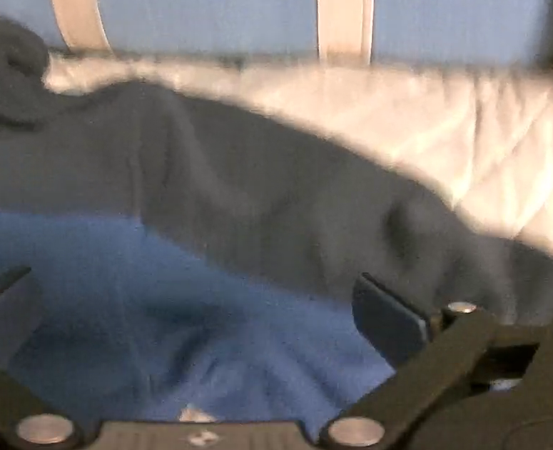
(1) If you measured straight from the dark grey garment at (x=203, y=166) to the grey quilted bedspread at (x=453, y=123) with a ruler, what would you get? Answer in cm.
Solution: Approximately 18.6 cm.
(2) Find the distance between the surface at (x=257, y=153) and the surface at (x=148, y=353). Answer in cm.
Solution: Approximately 13.7 cm.
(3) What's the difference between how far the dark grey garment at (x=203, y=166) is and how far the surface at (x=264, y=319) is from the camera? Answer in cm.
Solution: Approximately 7.2 cm.
